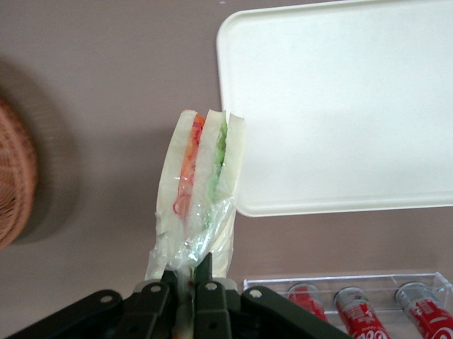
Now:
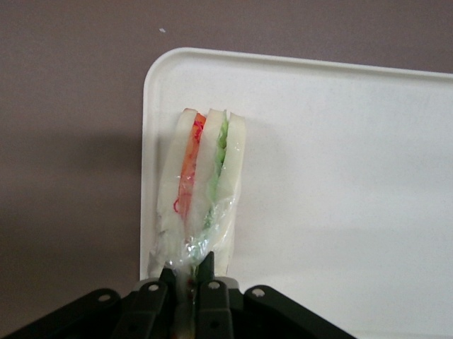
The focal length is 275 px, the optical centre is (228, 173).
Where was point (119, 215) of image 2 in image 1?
hidden
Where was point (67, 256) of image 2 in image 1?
hidden
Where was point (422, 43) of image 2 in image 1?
out of view
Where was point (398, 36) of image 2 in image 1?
out of view
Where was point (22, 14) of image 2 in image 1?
[134, 10]
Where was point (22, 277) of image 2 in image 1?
[153, 184]
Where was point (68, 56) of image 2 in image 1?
[164, 32]
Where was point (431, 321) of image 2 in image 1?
[433, 180]
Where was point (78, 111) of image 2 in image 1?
[174, 68]
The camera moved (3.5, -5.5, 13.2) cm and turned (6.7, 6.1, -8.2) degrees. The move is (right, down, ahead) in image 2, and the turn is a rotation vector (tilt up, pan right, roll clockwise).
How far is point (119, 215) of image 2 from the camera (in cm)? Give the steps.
Match in image 1: hidden, so can't triangulate
Depth by eye ≈ 24.8 cm
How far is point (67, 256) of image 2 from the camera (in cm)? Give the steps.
Match in image 1: hidden, so can't triangulate
Depth by eye ≈ 25.5 cm
